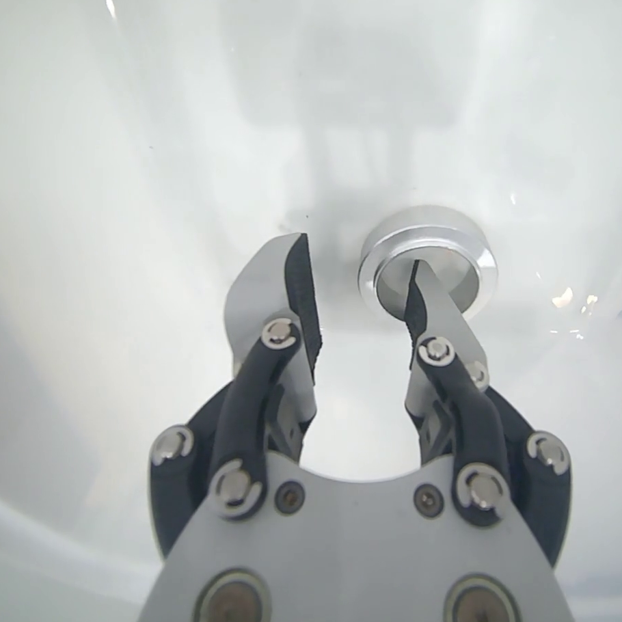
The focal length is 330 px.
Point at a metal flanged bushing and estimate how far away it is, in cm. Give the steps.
Location: (440, 236)
Opposite edges: (360, 263), (495, 261)
Span in pixels = √((495 − 360)² + (263 − 261)²) = 135 px
Physical span ≈ 4.7 cm
Depth = focal length × physical span ÷ span in pixels = 330 × 4.7 ÷ 135 = 11.5 cm
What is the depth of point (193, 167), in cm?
11.0
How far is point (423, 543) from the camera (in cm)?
5.2
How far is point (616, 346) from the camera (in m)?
0.141
